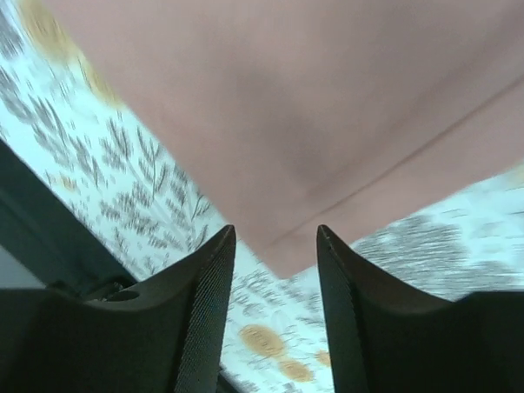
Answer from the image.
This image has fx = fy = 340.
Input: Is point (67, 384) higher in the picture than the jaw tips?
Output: no
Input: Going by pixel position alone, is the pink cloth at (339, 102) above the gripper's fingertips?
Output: yes
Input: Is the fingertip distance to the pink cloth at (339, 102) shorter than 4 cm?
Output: no
